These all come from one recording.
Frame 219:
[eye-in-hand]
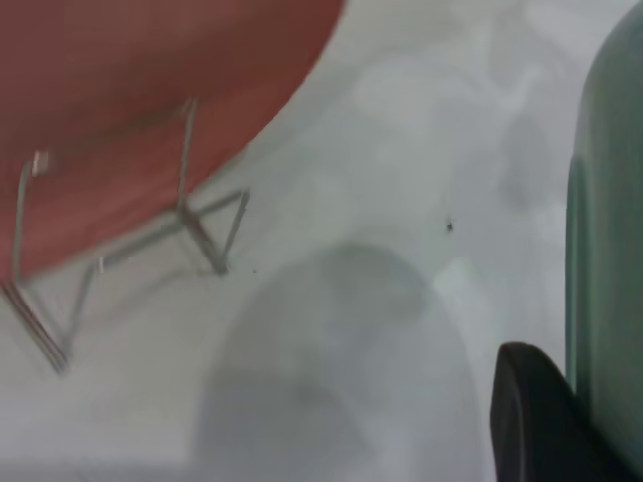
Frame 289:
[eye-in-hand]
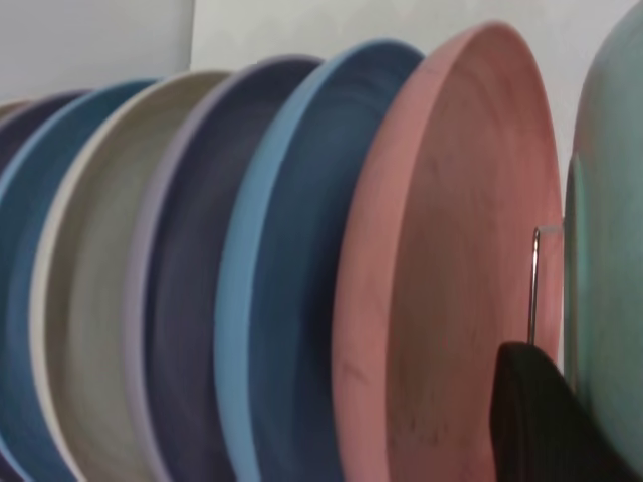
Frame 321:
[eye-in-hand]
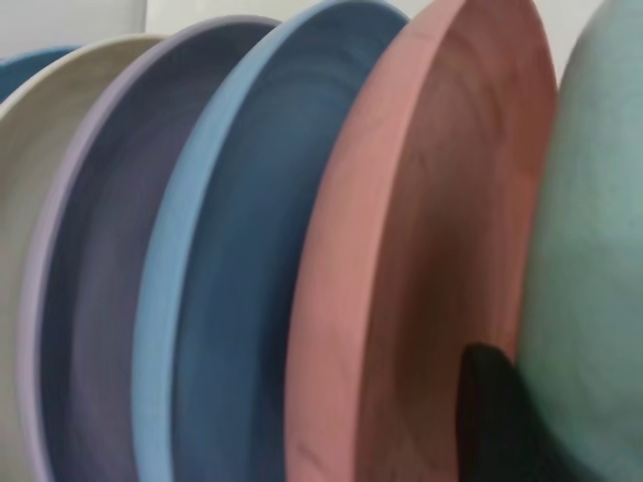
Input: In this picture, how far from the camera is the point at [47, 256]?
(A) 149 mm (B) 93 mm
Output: A
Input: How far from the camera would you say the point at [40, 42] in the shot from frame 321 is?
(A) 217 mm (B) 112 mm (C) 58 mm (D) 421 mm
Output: D
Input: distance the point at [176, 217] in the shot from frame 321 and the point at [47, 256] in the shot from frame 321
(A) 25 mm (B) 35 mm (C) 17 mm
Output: B
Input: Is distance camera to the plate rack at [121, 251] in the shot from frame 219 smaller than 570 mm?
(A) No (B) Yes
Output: B
